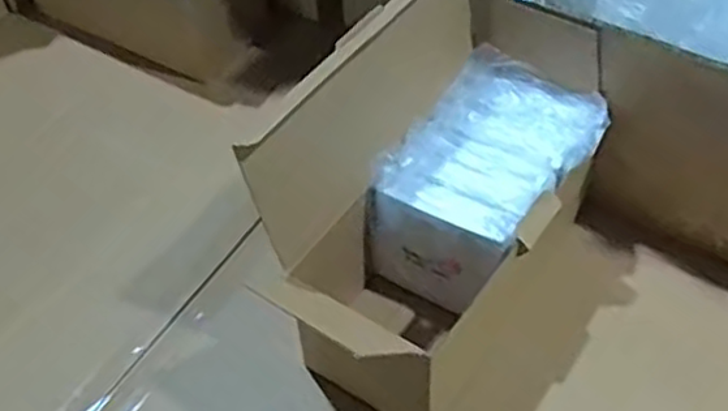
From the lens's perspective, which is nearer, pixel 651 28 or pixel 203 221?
pixel 651 28

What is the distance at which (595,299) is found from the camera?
0.526 metres

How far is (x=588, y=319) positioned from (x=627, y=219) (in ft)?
0.277

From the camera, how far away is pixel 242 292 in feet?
1.761

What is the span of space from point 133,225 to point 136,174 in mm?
56

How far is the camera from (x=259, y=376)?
0.496m

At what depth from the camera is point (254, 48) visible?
708mm

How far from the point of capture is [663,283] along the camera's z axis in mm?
535

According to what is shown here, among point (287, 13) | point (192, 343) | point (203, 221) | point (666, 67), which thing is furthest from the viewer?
point (287, 13)

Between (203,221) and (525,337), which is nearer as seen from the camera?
(525,337)

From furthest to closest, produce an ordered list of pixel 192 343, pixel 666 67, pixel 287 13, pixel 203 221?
pixel 287 13 > pixel 203 221 > pixel 192 343 > pixel 666 67

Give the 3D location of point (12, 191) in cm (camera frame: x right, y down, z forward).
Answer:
(-28.6, -1.1, 63.9)

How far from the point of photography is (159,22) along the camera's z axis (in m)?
0.675

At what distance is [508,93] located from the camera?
0.513 m

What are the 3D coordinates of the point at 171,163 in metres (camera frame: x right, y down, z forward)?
(-0.154, -0.033, 0.632)

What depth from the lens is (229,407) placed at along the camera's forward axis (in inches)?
19.14

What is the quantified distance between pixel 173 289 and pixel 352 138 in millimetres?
175

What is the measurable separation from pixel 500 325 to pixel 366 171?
132mm

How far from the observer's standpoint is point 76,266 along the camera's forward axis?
1.887 feet

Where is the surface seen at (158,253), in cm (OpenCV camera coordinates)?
(-14.6, 3.4, 56.6)

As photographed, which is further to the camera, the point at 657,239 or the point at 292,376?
the point at 657,239

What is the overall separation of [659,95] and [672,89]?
0.010m

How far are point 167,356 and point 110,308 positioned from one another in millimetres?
61
